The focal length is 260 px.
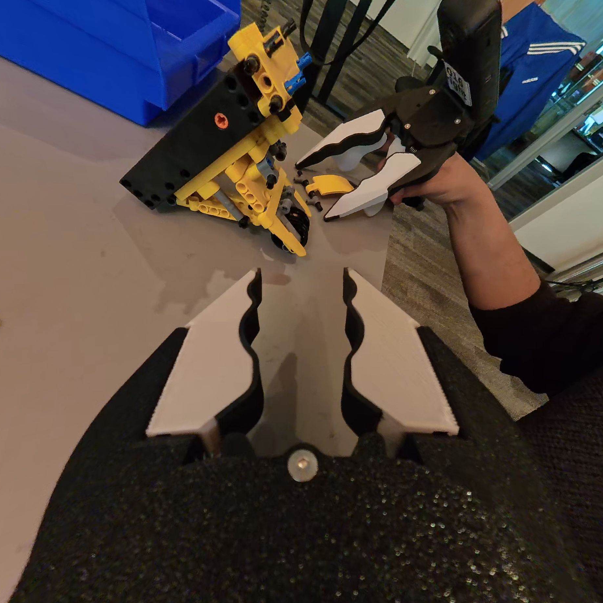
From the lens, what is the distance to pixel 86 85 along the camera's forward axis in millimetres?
202

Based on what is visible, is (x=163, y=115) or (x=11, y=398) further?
(x=163, y=115)

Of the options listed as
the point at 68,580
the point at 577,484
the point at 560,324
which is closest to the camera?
the point at 68,580

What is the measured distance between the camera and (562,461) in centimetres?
20.0

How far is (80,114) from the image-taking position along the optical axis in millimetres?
204

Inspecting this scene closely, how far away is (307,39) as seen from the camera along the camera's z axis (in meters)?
2.841

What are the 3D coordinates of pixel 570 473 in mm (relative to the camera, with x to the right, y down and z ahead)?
(198, 127, 195)

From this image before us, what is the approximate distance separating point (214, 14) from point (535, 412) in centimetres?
53.7

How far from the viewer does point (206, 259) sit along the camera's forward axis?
7.52 inches

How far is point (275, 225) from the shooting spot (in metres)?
0.184

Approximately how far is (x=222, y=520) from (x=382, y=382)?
0.048m

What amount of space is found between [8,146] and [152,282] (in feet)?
0.417

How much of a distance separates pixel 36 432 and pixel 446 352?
0.168 meters

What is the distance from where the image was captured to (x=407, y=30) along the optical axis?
4738 mm

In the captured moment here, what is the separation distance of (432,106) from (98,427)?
1.117 feet

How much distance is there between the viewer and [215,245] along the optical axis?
0.200 metres

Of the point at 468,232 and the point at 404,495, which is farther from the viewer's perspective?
the point at 468,232

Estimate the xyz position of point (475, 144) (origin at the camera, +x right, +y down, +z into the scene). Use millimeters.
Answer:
(1111, -1010, 1662)

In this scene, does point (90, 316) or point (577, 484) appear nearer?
point (90, 316)

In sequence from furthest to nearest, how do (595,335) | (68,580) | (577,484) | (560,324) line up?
(560,324) > (595,335) > (577,484) > (68,580)

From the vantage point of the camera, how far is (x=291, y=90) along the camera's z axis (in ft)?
0.421

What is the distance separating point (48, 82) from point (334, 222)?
259mm

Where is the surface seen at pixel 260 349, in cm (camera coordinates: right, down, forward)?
(-2.7, 3.2, 17.6)
